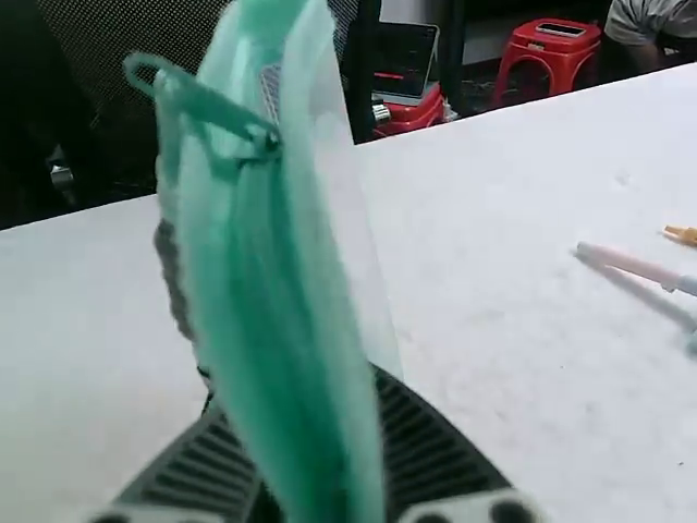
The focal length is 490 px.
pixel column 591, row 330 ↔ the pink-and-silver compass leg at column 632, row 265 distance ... 6 cm.
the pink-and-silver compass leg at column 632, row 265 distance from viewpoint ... 32 cm.
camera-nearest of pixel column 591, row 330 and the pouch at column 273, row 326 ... The pouch at column 273, row 326.
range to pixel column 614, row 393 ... 26 cm.
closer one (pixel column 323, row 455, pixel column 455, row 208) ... Pixel column 323, row 455.
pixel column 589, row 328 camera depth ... 30 cm.
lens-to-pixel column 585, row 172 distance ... 42 cm.
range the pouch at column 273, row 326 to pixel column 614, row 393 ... 24 cm.
